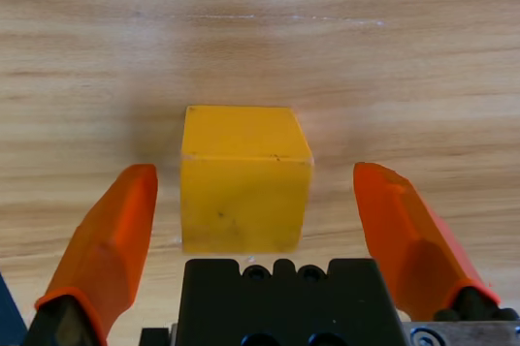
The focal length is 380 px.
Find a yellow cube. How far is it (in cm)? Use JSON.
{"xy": [247, 162], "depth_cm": 11.4}
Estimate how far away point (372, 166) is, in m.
0.140
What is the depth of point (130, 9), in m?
0.125
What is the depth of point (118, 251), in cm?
10.2
